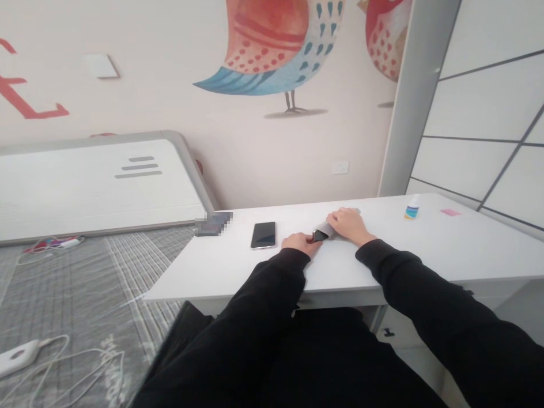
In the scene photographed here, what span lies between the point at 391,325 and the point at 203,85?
1339mm

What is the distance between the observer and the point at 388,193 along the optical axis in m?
1.01

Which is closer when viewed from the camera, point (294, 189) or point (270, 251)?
point (270, 251)

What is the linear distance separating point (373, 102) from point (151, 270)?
1.35 meters

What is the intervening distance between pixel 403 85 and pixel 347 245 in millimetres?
922

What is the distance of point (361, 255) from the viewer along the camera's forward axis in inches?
14.80

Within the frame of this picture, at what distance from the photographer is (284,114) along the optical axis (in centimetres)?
86.9

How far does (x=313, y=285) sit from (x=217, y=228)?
0.39 meters

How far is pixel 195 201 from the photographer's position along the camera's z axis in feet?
3.09

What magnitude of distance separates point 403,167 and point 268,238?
0.84 meters

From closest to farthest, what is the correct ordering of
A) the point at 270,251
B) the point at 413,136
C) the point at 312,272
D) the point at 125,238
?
the point at 312,272 → the point at 270,251 → the point at 413,136 → the point at 125,238

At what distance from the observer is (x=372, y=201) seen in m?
0.66

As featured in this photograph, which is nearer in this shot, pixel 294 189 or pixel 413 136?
pixel 413 136

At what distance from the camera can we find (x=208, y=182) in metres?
1.08

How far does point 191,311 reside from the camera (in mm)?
549

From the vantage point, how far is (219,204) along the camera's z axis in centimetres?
109.8

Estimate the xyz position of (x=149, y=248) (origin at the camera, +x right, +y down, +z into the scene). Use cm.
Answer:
(-54.8, 27.0, 88.6)

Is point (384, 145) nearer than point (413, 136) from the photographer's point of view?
No

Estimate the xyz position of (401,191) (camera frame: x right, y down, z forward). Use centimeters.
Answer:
(70.8, -9.4, 93.2)

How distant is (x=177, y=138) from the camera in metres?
0.83

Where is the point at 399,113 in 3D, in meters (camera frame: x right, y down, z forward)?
(0.579, -0.546, 0.782)

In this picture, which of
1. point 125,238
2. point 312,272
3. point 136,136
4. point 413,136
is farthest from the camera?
point 125,238

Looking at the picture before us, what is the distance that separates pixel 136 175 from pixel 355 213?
940mm
